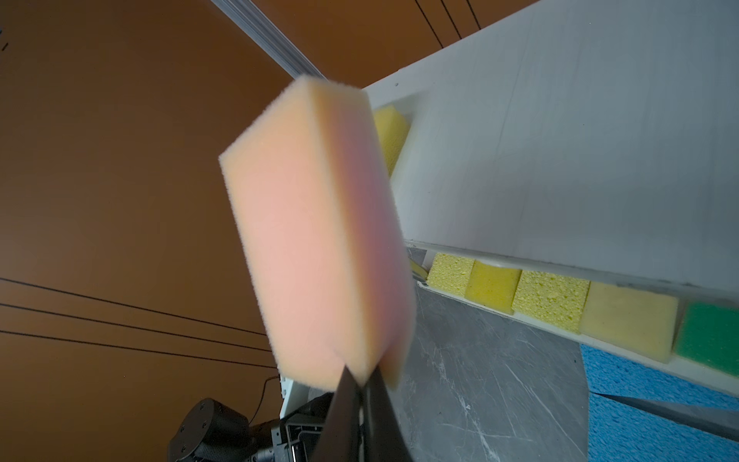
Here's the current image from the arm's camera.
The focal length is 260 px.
1. What's the camera depth reading for the point at <484, 258>?
A. 15.7 cm
B. 22.5 cm
A.
2. Tell me how far into the scene the point at <513, 66> sits, measured from the camera.
A. 12.0 cm
B. 19.6 cm
C. 7.3 cm
B.
3. How far back from the lens is the point at <659, 109>?
A. 12.3 cm
B. 24.2 cm
A.
